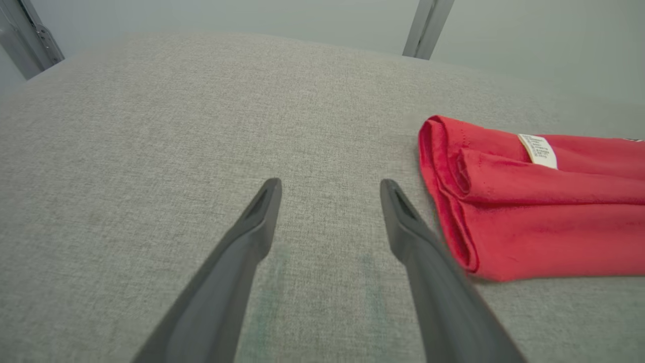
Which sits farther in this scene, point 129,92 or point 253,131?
point 129,92

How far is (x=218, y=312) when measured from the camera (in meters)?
0.058

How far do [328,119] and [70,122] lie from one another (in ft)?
0.672

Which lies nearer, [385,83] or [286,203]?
[286,203]

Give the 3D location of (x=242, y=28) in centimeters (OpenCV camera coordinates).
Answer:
(-20.5, -35.5, 59.9)

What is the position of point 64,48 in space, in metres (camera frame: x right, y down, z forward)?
(-0.753, -0.352, 0.650)

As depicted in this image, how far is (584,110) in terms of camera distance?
0.292 metres

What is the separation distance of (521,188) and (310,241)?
0.139 m

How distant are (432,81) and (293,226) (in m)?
0.249

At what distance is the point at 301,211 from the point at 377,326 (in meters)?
0.073

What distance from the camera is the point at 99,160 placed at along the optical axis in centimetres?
15.7

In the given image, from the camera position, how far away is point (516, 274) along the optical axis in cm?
13.4

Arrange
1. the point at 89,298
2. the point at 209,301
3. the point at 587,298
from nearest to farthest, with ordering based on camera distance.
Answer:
the point at 209,301, the point at 89,298, the point at 587,298

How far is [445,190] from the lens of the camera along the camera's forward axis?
16.4cm

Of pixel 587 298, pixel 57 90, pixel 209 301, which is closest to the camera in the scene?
pixel 209 301

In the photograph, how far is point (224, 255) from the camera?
2.72 inches

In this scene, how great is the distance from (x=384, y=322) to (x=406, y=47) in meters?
0.663

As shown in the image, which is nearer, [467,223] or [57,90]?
[467,223]

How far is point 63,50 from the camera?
0.654 meters

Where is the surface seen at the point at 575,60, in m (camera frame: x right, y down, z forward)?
(0.658, -0.290, 0.611)

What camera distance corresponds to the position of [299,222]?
145 mm

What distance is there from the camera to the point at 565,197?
15.3 centimetres
